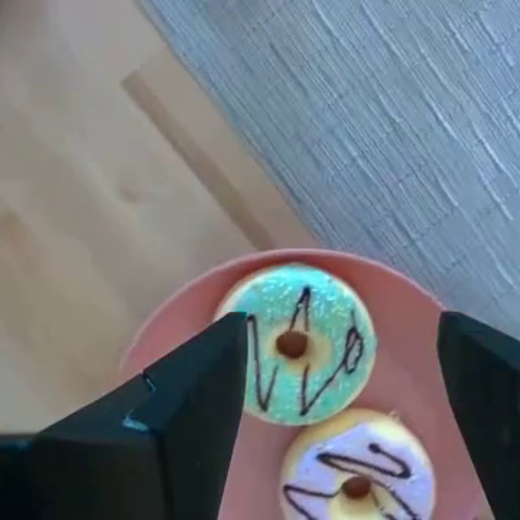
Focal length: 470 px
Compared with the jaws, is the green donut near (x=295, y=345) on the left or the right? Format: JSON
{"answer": "left"}

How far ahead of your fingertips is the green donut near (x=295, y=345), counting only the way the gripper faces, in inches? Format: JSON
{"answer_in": 4.0}

